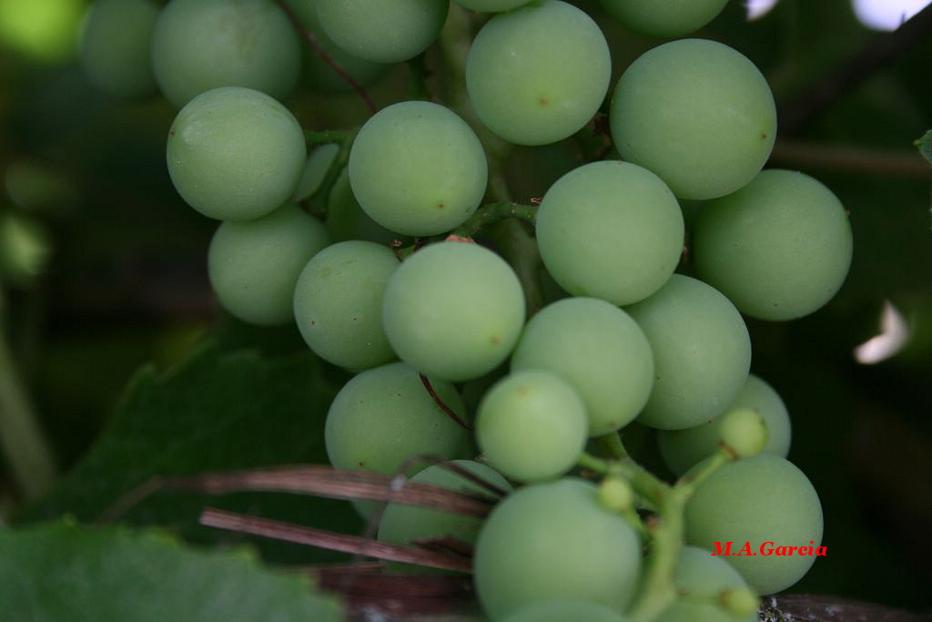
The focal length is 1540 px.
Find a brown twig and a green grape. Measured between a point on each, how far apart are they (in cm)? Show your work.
Brown twig: pixel (311, 484), depth ≈ 12.8 cm
Green grape: pixel (694, 117), depth ≈ 14.4 cm
Difference across the image ≈ 4.7 cm
Depth difference = 14.4 - 12.8 = 1.6 cm
Distance = √(difference across the image² + depth difference²) = √(4.7² + 1.6²) = 5.0 cm
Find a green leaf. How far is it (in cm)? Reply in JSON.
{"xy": [210, 440], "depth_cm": 18.7}
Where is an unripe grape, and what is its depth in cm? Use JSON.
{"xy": [235, 154], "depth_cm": 14.9}
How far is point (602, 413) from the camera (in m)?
0.13
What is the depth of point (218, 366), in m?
0.19
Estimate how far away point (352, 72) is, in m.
0.18
